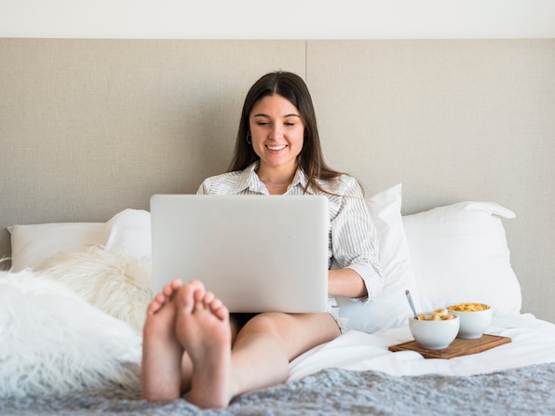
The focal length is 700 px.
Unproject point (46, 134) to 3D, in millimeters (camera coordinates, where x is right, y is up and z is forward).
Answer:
(-865, 275, 2627)

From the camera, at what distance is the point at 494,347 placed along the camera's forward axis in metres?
1.88

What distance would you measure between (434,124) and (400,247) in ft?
1.89

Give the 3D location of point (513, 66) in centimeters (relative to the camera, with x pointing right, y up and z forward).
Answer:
(90, 54, 268)

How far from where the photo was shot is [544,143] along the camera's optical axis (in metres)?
2.68

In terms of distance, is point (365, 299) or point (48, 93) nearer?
point (365, 299)

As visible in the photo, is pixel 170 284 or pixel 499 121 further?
pixel 499 121

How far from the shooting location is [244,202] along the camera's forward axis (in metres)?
1.57

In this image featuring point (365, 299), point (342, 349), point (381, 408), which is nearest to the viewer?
point (381, 408)

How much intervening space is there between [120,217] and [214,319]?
1051 millimetres

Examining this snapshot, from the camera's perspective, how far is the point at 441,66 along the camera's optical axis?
267 centimetres

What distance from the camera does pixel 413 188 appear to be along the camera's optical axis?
105 inches

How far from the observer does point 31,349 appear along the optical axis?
4.71ft

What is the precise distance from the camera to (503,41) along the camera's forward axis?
2684 millimetres

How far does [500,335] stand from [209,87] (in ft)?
4.54

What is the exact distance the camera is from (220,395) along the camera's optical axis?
131cm

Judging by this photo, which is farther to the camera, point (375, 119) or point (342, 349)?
point (375, 119)

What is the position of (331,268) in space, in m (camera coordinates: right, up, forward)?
(0.18, -0.20, 2.29)

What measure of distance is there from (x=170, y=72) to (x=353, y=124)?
28.3 inches

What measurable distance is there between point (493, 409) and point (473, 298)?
1074mm

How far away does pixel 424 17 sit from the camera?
2718 mm

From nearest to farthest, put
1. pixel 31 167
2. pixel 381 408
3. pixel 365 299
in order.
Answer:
pixel 381 408 → pixel 365 299 → pixel 31 167

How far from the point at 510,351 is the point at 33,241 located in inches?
61.8
